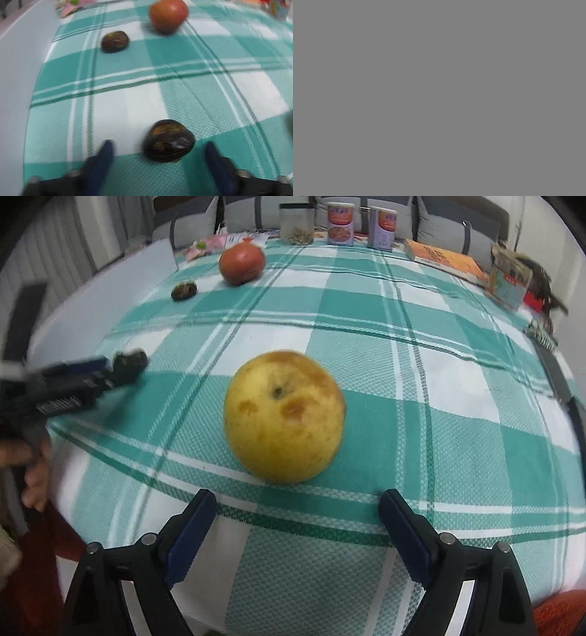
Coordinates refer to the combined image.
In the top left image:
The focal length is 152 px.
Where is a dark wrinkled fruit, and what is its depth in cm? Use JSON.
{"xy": [168, 140], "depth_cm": 10.4}
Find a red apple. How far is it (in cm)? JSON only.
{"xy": [168, 13], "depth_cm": 19.8}
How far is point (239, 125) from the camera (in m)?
0.138
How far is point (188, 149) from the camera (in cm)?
10.5
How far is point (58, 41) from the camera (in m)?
0.251
